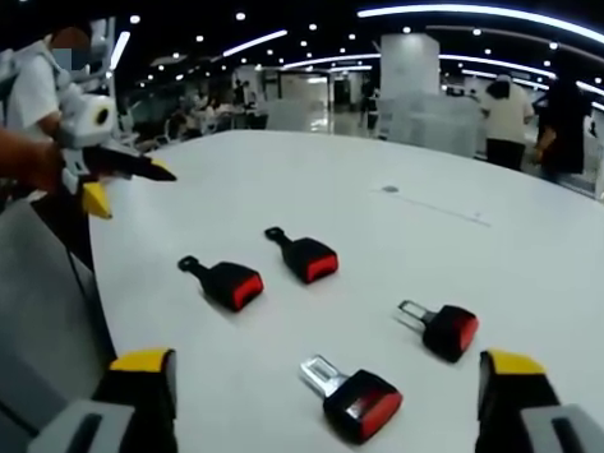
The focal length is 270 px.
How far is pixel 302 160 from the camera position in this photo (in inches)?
35.38

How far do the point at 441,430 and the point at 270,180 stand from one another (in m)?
0.66

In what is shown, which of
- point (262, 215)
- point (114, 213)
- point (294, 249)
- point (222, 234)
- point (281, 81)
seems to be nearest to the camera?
point (294, 249)

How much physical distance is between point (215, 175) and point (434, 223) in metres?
0.64

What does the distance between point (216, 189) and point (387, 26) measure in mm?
5501

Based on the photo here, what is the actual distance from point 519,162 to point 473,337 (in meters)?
2.61

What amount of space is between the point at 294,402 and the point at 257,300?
14.0 centimetres

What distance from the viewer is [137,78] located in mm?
4390

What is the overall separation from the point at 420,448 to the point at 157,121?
19.274ft

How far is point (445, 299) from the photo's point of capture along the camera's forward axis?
28.4cm

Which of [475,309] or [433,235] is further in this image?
[433,235]

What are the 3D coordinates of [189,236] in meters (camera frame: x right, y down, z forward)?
(-0.203, 0.017, 0.458)

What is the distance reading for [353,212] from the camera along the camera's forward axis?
51.0cm

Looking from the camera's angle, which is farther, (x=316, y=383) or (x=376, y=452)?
(x=316, y=383)

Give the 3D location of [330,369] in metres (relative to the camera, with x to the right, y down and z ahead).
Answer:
(0.024, 0.128, 0.217)

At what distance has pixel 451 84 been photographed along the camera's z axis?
16.176 ft

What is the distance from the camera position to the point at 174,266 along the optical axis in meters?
0.38

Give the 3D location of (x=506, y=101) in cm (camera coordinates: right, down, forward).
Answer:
(183.3, -117.0, 173.2)

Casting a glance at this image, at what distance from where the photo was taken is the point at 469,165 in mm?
846

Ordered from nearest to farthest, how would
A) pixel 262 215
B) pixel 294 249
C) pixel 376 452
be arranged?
pixel 376 452, pixel 294 249, pixel 262 215

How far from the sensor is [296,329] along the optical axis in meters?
0.27

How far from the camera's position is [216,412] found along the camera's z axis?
180mm

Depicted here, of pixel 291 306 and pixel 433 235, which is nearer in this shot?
pixel 291 306
